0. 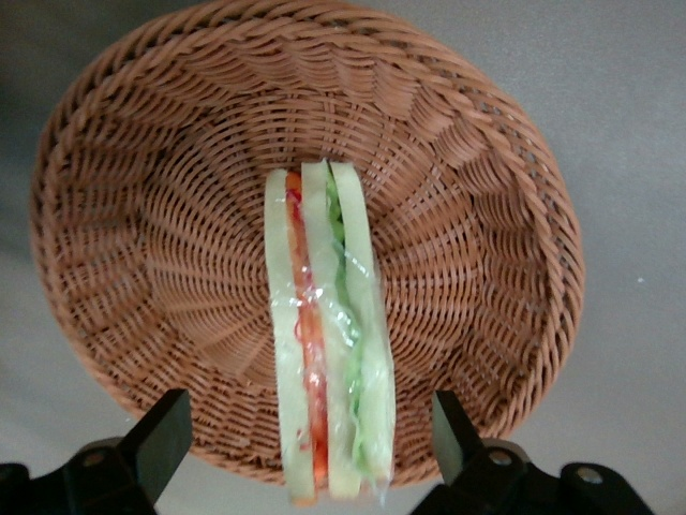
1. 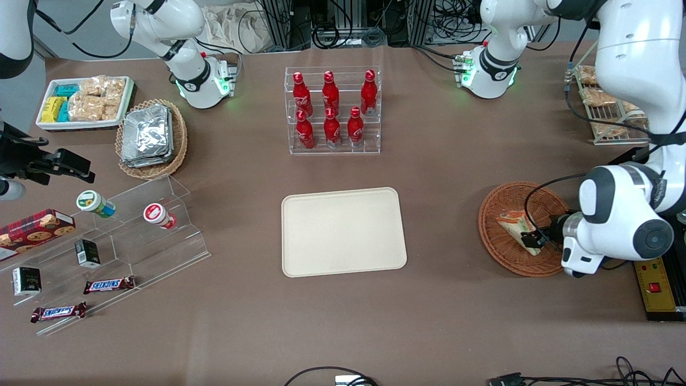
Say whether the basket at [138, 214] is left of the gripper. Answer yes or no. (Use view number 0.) Yes.
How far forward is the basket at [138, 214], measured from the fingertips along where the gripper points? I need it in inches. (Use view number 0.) 4 inches.
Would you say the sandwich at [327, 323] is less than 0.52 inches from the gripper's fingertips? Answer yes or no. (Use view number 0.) No.
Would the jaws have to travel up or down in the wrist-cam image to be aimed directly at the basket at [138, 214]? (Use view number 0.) In the picture, up.
